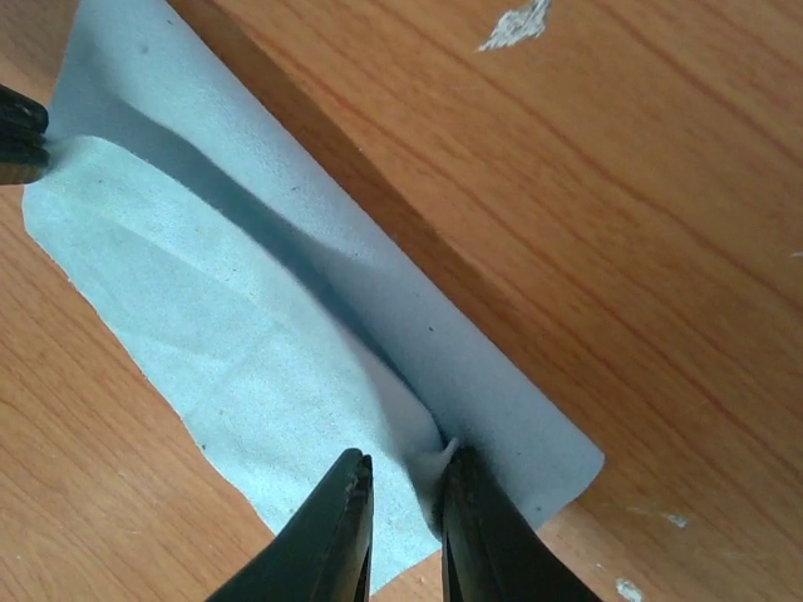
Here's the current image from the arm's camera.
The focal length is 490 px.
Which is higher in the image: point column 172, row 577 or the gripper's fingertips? the gripper's fingertips
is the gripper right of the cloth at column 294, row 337 yes
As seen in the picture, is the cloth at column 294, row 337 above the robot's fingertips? yes
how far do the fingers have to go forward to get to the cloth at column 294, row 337 around 2.1 cm
